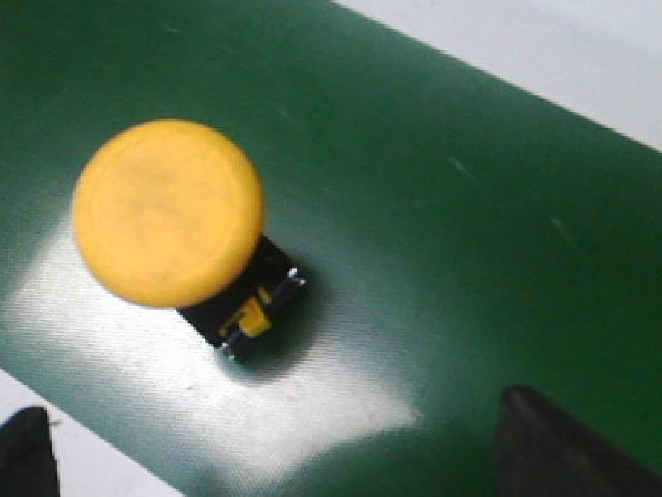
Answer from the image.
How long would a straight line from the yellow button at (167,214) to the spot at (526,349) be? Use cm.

roughly 10.9 centimetres

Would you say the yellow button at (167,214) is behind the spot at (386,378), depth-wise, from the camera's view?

No.

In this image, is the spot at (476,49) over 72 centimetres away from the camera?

No.

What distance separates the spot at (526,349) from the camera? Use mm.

About 203 millimetres.

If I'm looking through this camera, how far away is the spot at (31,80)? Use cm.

Maybe 22.9 centimetres.

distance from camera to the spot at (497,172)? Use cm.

The depth is 21.6 centimetres.

